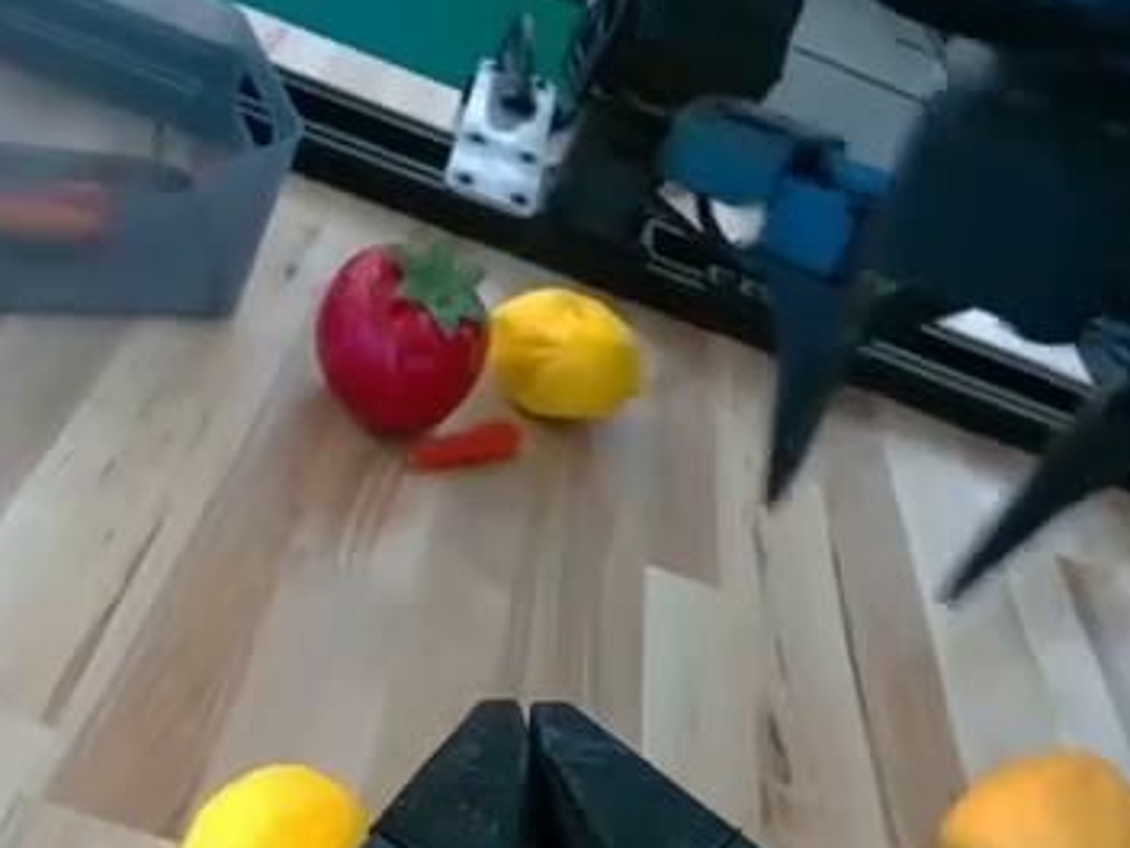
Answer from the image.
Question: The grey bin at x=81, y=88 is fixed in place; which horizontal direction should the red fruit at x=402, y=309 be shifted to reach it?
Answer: left

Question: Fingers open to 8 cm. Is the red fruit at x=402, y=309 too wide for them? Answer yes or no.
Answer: no

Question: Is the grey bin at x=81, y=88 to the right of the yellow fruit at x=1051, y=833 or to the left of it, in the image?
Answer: left

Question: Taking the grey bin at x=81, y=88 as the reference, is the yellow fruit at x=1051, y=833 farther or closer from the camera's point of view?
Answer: closer

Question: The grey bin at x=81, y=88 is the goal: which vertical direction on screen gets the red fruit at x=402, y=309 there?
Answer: up

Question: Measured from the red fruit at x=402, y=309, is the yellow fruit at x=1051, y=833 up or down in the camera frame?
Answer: down

